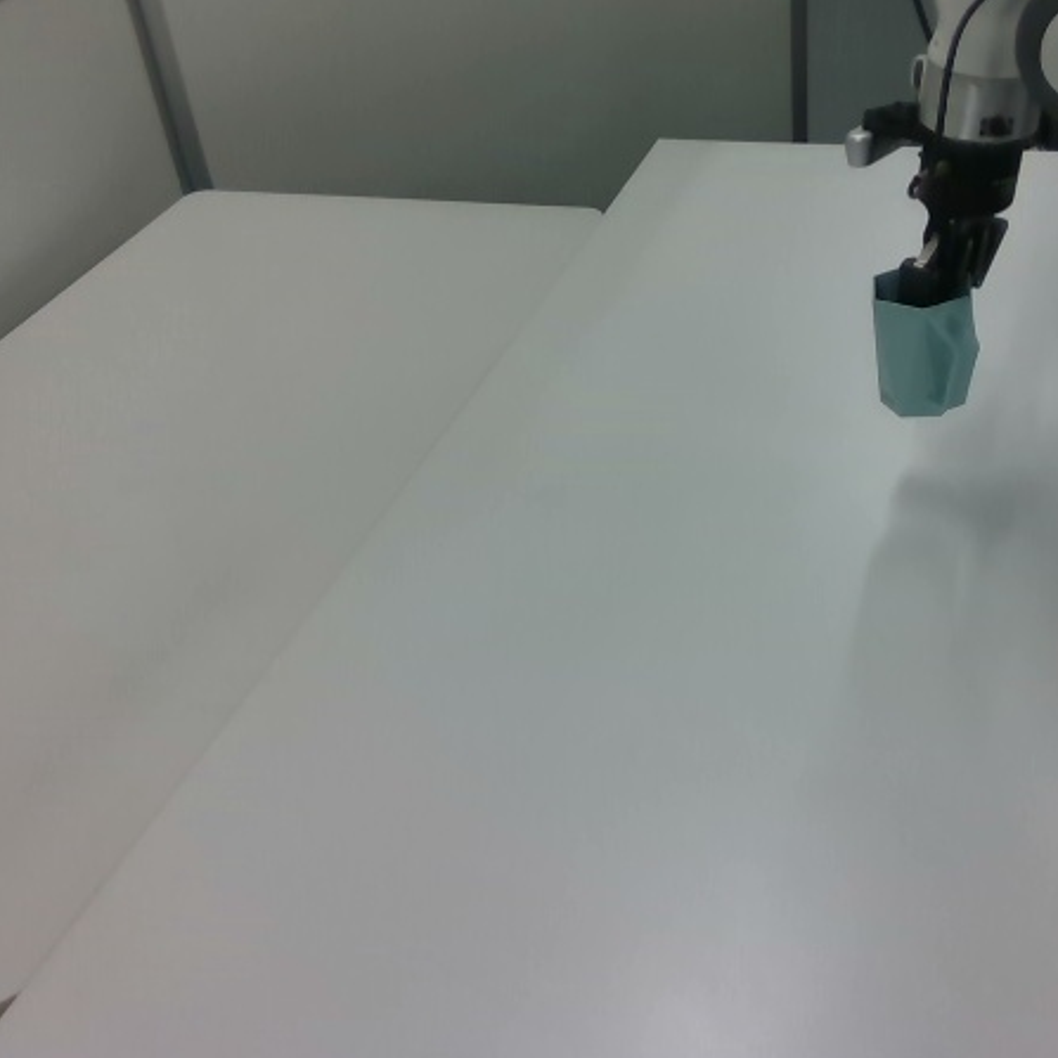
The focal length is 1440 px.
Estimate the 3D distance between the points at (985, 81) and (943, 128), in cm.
4.5
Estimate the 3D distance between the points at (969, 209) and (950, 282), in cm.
7.2
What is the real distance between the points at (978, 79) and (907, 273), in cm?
15.6
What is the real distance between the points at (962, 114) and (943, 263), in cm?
12.7
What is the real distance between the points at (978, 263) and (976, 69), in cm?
17.6
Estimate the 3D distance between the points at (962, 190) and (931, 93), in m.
0.08
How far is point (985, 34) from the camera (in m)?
1.02
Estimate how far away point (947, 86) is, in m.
1.05
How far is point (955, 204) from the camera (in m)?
1.10
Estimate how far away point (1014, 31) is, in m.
1.01
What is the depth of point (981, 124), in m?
1.05
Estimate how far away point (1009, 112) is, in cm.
104.6
